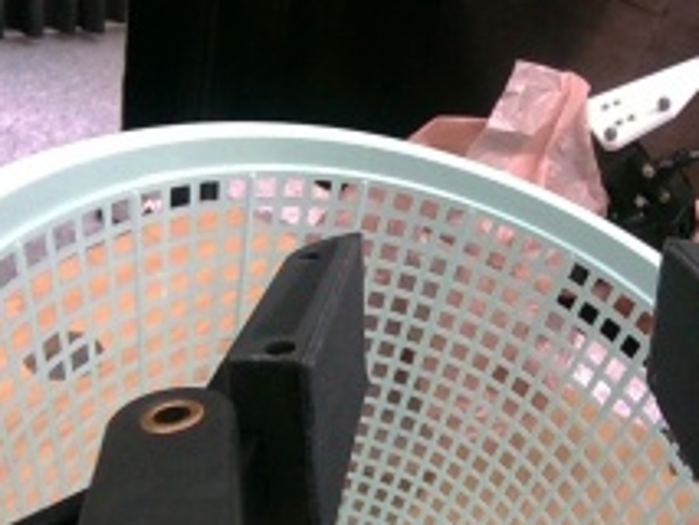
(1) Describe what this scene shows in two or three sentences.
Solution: A pale green plastic basket with a grid of square holes fills most of the view, with black gripper parts in front of it. Behind it are a crumpled pink, thin-looking material, a white mechanical arm piece and a dark backdrop. An orange-tan surface shows through the holes, and a patch of greyish floor is visible at the upper left.
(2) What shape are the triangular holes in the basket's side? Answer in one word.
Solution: Square
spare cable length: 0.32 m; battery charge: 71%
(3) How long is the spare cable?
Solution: The spare cable is 0.32 m long.
(4) how far is the point at (408, 247) from the lattice wall at pixel (44, 356) in real life
No need to be exact.
Solution: 14 cm.
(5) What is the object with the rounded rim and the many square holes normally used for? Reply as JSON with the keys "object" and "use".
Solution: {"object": "plastic basket", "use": "holding or carrying things such as laundry or household items"}
(6) How much more distant than the point at (231, 454) is the lattice wall at pixel (44, 356)? No need to be exact.
Solution: 18 cm.
